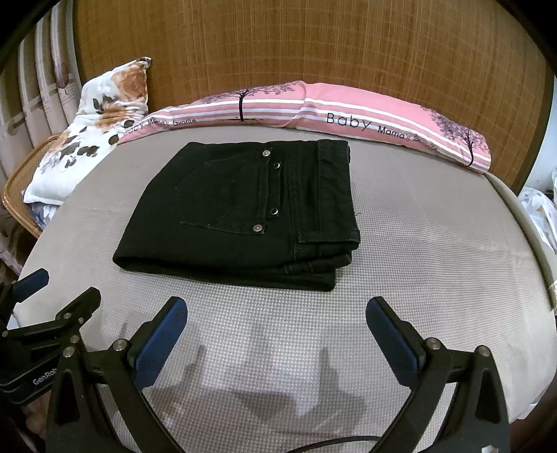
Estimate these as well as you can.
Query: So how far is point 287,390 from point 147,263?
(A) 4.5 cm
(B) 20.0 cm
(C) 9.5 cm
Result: B
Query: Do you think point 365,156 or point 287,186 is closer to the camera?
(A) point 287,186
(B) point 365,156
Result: A
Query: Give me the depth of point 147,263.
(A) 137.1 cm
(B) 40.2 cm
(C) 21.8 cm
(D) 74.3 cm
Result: C
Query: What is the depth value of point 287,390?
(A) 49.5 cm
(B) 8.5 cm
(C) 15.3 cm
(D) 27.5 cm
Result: C
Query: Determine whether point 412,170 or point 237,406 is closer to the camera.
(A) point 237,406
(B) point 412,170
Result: A
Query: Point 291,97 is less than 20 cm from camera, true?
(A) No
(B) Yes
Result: A
